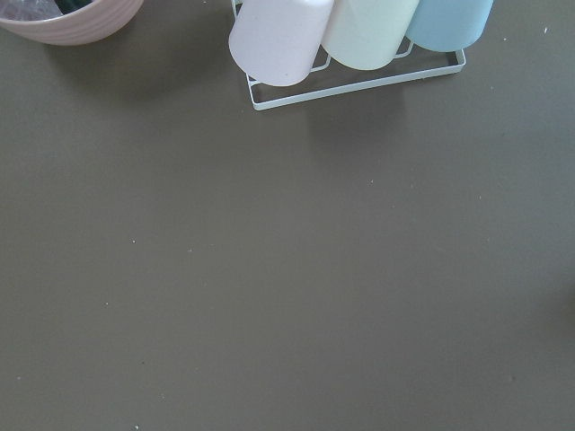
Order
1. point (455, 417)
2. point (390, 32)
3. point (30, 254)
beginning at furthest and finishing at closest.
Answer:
point (30, 254), point (455, 417), point (390, 32)

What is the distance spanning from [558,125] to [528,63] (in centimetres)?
7.4

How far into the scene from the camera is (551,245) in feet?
1.356

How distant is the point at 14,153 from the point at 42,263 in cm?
12.3

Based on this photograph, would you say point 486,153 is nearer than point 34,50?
Yes

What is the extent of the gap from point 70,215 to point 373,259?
311 millimetres

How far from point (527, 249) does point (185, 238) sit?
1.118 feet

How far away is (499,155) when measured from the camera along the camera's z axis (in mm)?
430

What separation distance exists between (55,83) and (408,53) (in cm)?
38.3

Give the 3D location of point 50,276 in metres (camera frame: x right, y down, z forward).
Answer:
(-0.237, 0.058, 0.417)

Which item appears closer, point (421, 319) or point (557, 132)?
point (421, 319)

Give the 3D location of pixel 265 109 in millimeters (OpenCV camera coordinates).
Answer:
(-24, -115, 444)

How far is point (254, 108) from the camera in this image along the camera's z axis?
443 mm

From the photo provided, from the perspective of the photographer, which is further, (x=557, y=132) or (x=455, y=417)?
(x=557, y=132)

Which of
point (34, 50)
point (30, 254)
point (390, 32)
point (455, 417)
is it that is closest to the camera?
point (390, 32)

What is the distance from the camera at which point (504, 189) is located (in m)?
0.424

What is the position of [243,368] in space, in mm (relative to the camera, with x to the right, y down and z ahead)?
(-42, 144, 398)

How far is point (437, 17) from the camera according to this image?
33.4cm

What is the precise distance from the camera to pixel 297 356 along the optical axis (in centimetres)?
39.9

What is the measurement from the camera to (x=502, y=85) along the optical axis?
444 mm

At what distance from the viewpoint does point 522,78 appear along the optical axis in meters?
0.444

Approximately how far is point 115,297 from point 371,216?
267 millimetres

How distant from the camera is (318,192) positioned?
42.7cm
